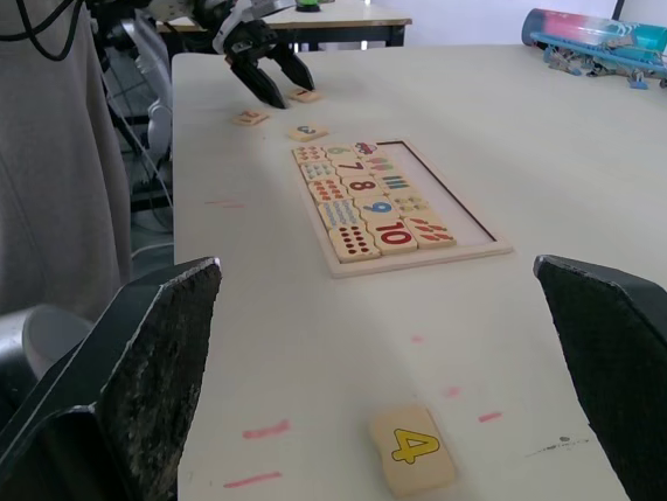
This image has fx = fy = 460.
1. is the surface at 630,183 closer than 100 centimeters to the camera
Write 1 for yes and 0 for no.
1
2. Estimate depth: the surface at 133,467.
6.1 centimeters
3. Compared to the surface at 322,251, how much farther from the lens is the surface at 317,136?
16.5 centimeters
